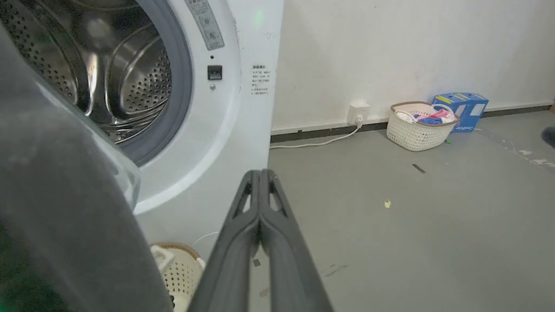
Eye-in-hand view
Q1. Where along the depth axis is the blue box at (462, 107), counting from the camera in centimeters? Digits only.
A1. 134.9

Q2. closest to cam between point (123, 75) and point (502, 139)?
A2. point (123, 75)

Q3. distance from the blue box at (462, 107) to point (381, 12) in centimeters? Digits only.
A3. 70.1

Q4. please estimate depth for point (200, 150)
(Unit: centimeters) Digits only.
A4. 44.7

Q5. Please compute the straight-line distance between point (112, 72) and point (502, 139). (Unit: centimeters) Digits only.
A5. 180.2

